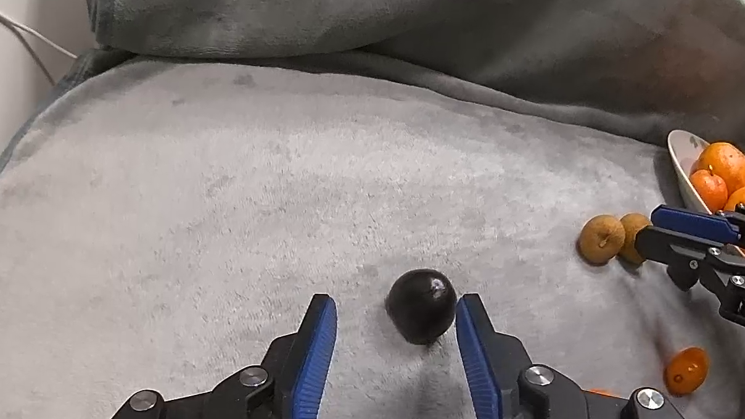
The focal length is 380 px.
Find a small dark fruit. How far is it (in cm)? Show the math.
Position in the image: (419, 304)
Edges: (402, 276), (443, 333)
Size in pixels = √((443 − 402)² + (333 − 276)²) = 70 px
Real size ≈ 2.7 cm
Distance = focal length × real size ÷ size in pixels = 380 × 2.7 ÷ 70 = 14.7 cm
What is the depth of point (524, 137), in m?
0.251
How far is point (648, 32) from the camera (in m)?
0.228
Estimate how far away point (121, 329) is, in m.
0.109
